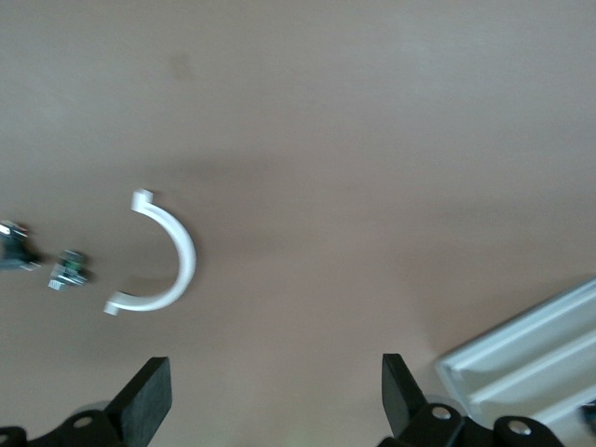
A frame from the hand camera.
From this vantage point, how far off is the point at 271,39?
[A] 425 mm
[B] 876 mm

A

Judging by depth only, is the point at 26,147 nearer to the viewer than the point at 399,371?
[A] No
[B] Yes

A

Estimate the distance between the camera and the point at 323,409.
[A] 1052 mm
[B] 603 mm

B

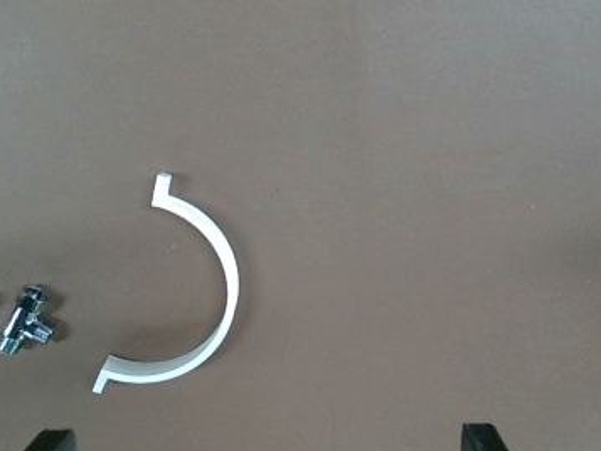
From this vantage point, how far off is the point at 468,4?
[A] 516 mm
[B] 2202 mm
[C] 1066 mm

A

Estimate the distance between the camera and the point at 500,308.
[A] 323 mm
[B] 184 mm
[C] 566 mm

C

